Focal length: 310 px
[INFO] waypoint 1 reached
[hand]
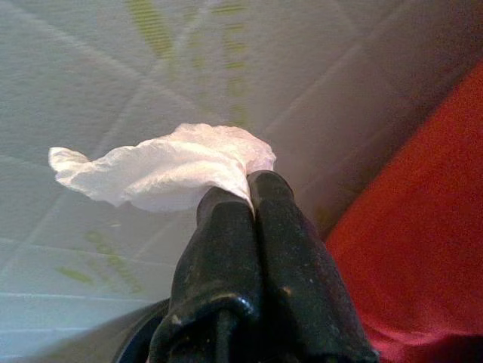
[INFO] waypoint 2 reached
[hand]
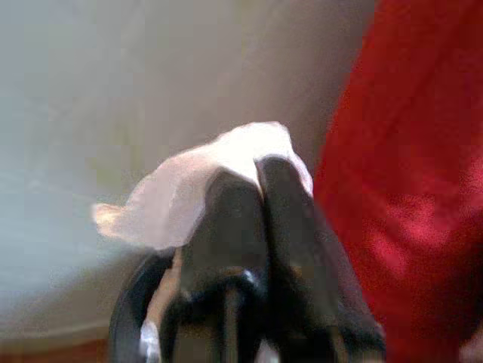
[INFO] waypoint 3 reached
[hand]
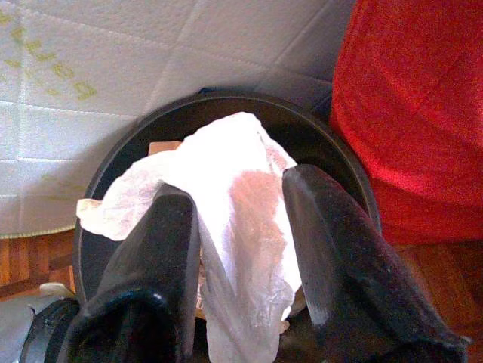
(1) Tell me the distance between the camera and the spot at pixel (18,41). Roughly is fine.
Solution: 21 cm
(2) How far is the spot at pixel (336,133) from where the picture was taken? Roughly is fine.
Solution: 27 cm
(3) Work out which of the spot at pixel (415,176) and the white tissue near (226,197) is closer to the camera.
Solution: the white tissue near (226,197)
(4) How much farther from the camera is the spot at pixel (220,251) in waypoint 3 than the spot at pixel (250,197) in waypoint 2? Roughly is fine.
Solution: 3 cm
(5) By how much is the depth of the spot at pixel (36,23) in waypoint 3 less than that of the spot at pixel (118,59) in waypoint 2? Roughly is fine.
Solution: 10 cm
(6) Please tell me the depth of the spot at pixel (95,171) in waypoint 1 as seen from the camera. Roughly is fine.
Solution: 9 cm
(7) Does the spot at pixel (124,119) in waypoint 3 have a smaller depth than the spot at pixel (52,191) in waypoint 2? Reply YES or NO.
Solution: YES
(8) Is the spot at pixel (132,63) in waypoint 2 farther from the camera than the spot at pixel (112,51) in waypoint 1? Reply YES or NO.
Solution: YES
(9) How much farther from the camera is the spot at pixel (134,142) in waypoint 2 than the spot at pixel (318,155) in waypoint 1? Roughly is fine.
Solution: 7 cm
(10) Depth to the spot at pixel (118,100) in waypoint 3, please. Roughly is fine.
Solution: 29 cm
